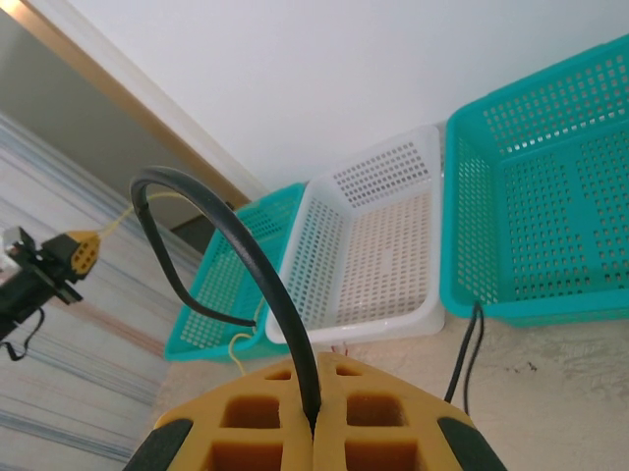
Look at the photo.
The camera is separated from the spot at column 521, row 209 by 528 millimetres.
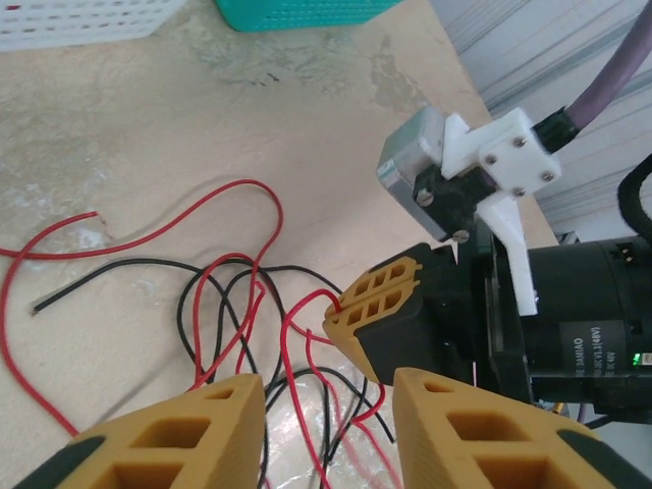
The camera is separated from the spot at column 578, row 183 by 629 millimetres.
